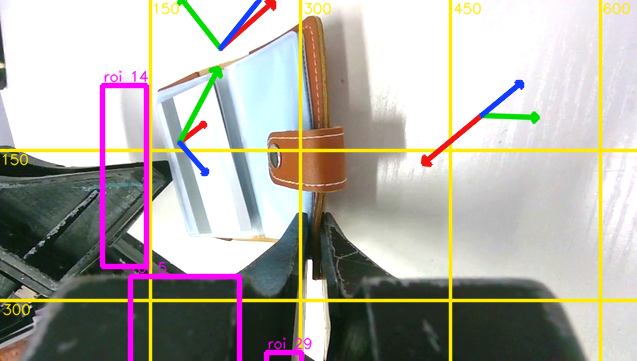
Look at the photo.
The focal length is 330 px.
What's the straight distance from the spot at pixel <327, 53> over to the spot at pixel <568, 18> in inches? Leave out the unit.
3.2
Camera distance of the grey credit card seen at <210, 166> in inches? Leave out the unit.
7.3
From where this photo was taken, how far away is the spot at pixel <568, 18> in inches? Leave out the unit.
3.5
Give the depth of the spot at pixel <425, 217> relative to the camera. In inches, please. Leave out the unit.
5.1
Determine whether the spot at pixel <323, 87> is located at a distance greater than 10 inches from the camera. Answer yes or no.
no
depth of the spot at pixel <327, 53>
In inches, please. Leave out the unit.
5.5
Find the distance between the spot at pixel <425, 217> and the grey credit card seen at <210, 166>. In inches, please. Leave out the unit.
4.7
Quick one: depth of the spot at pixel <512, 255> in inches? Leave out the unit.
4.4
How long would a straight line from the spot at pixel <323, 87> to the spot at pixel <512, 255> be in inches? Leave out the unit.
3.6
